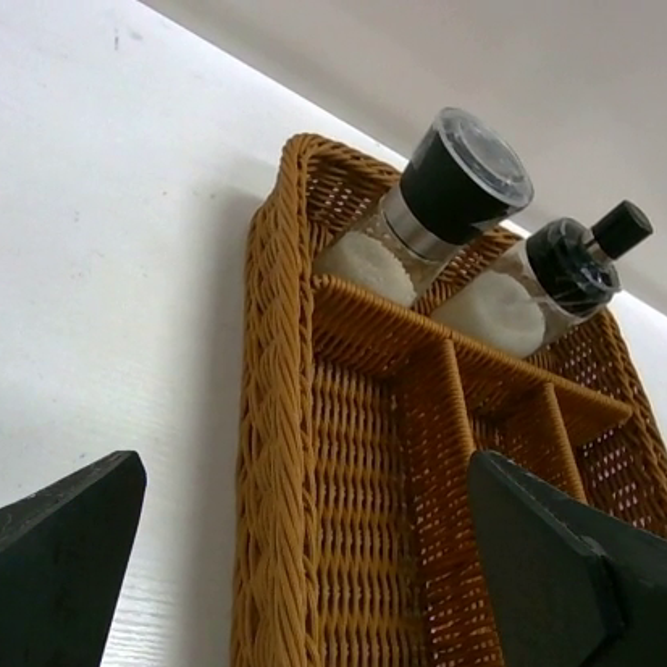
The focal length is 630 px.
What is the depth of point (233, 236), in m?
0.386
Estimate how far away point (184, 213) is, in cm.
37.3
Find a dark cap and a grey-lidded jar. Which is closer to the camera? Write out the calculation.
Dark cap: pixel (622, 226), depth ≈ 34.5 cm
Grey-lidded jar: pixel (465, 181), depth ≈ 28.8 cm
Comparison: 28.8 < 34.5
Closer to the camera: grey-lidded jar
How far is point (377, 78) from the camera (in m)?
0.552
